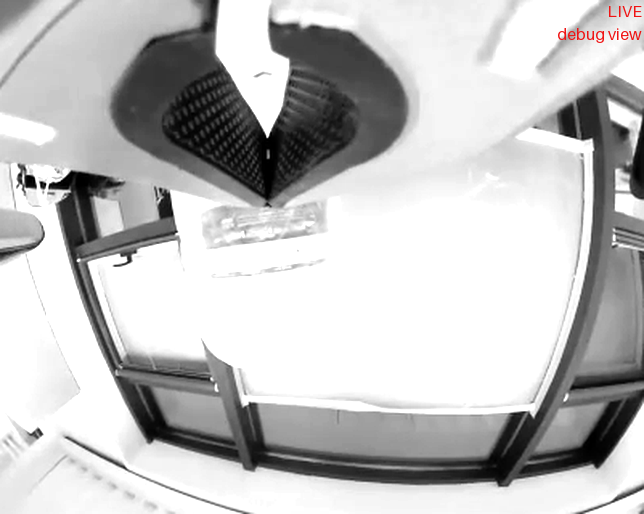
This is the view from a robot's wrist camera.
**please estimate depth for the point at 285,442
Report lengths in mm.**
Approx. 1284 millimeters.

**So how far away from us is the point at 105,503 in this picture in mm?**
Approx. 767 millimeters.

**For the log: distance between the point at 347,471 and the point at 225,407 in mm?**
Approx. 892 millimeters.

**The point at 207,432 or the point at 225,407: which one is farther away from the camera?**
The point at 207,432.

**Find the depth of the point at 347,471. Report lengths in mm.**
Approx. 1144 millimeters.

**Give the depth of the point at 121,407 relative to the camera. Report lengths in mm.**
Approx. 1111 millimeters.

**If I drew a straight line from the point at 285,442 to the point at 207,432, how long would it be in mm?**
Approx. 618 millimeters.

